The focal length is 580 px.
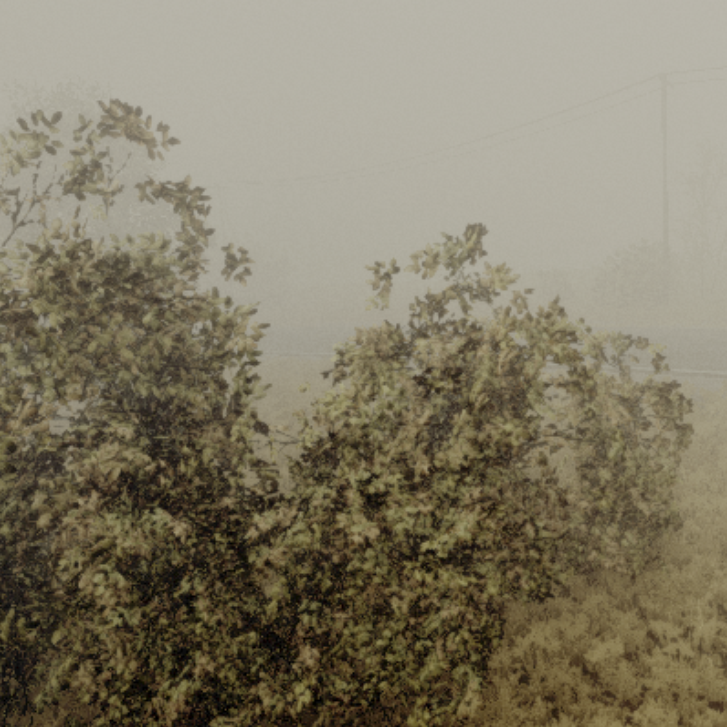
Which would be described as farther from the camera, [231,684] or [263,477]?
[263,477]

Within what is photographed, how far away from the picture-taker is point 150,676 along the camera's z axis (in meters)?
6.09

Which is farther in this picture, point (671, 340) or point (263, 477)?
point (671, 340)

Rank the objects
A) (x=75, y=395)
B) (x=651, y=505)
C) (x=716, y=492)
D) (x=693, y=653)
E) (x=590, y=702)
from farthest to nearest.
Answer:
(x=716, y=492) → (x=651, y=505) → (x=693, y=653) → (x=590, y=702) → (x=75, y=395)

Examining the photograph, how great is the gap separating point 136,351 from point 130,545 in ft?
9.59

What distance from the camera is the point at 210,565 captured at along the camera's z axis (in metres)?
6.27

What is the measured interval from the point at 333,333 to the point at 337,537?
30.6 metres

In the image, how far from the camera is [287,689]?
20.4ft

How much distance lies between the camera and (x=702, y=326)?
25161 millimetres

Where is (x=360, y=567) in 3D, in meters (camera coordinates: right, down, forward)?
(0.01, 2.05, 5.91)

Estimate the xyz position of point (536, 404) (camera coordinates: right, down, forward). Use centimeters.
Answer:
(197, 47, 640)

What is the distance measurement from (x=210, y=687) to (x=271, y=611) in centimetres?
93

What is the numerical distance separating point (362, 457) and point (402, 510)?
1.40 m

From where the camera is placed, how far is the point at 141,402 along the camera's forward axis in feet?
28.5

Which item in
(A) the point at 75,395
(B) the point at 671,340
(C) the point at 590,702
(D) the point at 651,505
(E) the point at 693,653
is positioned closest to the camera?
(A) the point at 75,395

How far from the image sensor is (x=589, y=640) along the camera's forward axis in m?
7.86

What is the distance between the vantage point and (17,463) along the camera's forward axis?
8.13 metres

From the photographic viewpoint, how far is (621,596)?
342 inches

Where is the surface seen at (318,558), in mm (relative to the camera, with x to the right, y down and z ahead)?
(-461, 2195, 6675)

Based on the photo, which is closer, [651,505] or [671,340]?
[651,505]

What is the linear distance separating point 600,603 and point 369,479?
18.4 ft
